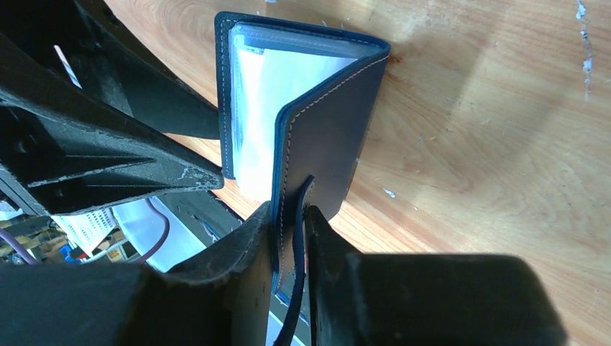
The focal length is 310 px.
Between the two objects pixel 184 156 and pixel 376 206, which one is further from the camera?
pixel 376 206

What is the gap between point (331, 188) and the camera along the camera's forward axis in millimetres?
163

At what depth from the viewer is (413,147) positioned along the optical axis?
151mm

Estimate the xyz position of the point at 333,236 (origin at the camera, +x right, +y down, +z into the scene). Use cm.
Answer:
(1.0, 2.2, 10.2)

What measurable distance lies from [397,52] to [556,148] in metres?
0.071

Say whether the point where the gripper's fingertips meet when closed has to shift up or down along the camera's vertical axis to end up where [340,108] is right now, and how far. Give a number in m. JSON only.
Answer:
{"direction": "up", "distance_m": 0.043}

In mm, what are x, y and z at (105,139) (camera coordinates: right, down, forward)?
(-82, -13, 128)

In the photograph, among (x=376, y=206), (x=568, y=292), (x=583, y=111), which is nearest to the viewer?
(x=583, y=111)

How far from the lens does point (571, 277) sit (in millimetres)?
129

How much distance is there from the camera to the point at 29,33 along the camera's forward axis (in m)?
0.131

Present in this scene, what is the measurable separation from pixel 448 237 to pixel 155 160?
0.492 ft

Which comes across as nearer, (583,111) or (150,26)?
(583,111)

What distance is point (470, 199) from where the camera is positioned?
0.469 ft

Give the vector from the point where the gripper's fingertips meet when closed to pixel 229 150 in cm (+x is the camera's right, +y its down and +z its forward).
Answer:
(-3.5, -3.0, 2.3)

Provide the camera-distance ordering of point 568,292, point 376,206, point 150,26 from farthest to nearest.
point 150,26
point 376,206
point 568,292

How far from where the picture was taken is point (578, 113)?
0.103 meters

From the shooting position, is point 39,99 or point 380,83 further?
point 380,83

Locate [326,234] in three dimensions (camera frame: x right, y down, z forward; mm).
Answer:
(8, 21, 103)

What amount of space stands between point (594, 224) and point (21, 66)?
212 millimetres

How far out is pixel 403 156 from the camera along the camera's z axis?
0.157 m

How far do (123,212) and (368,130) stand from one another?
0.804 metres

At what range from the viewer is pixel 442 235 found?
0.163m

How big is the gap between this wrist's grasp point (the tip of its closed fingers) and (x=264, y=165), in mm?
30

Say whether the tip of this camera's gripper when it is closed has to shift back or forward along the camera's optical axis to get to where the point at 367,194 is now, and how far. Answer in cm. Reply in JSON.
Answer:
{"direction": "forward", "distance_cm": 3.7}

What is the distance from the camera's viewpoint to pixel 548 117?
109 mm

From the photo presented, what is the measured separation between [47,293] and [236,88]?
0.128 meters

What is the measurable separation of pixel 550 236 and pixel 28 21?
0.775 feet
